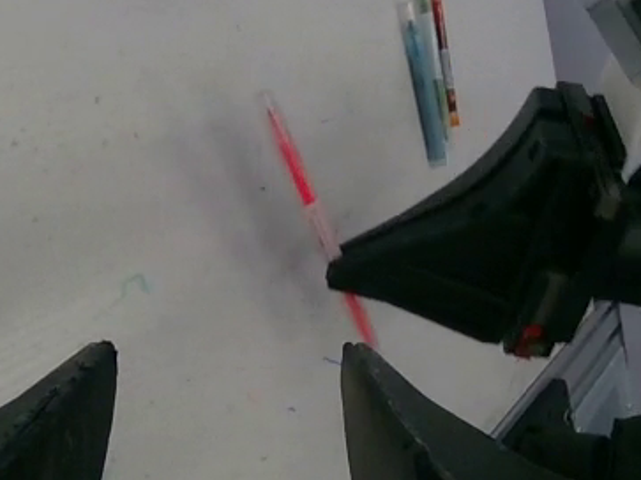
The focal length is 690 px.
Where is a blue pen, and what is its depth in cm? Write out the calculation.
Location: (412, 45)
Edges: (407, 3), (440, 163)
Size in the image = sqrt((440 - 407)**2 + (163 - 3)**2) = 163 px
Real size ~ 11.7 cm
Distance from the camera = focal length * real size / size in the image = 690 * 11.7 / 163 = 49.5 cm
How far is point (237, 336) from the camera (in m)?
0.348
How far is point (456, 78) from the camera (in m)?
0.538
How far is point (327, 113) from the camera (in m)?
0.413
